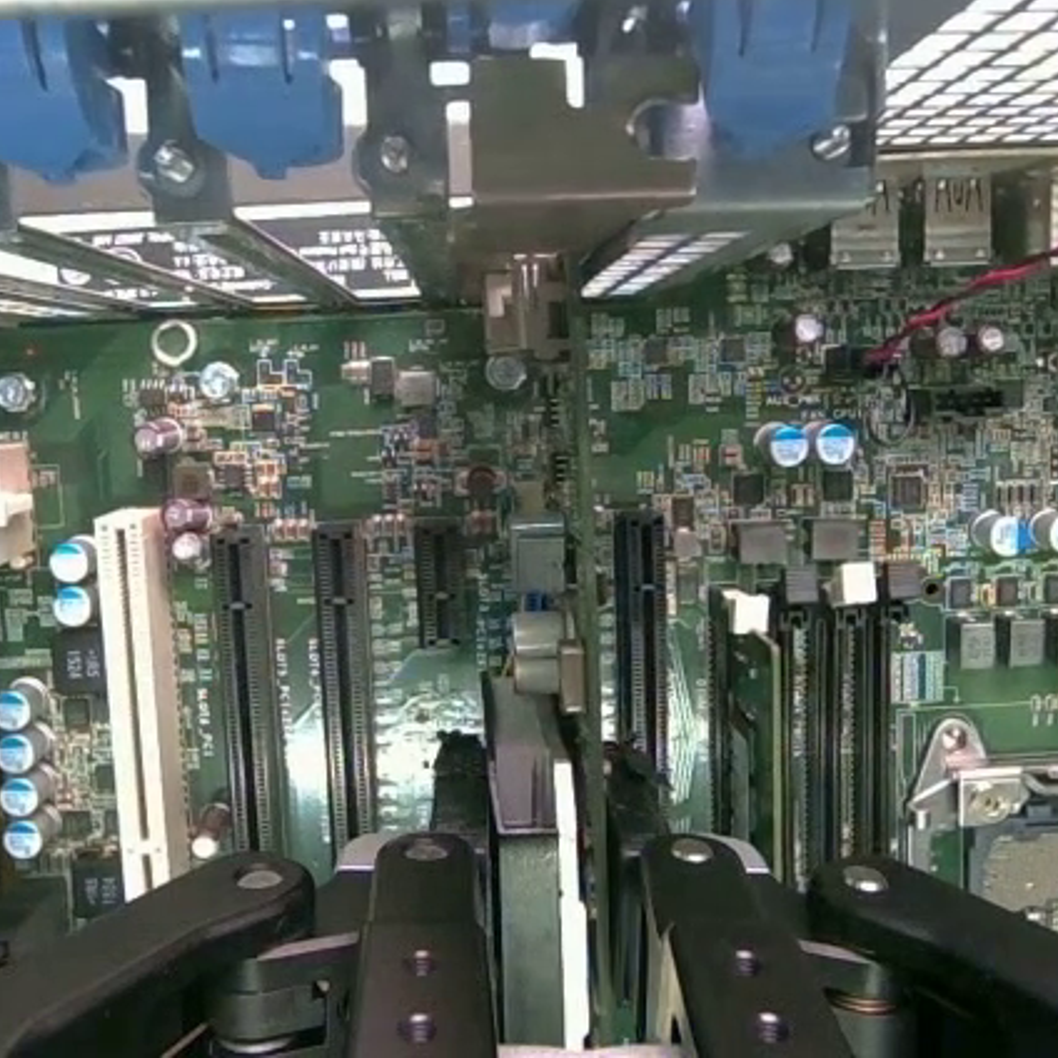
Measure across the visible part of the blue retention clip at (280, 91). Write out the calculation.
True size ≈ 1.2 cm
Edges: (191, 101), (338, 86)
Size in pixels = √((338 − 191)² + (101 − 86)²) = 148 px
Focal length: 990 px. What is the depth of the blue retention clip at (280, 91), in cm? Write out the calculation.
Distance from the camera = focal length × true size / size in pixels = 990 × 1.2 / 148 = 8.0 cm
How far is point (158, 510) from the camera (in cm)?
19.7
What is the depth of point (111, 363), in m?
0.20
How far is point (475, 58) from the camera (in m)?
0.09
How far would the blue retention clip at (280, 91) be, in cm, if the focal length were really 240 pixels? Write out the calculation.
Distance from the camera = focal length × true size / size in pixels = 240 × 1.2 / 148 = 1.9 cm
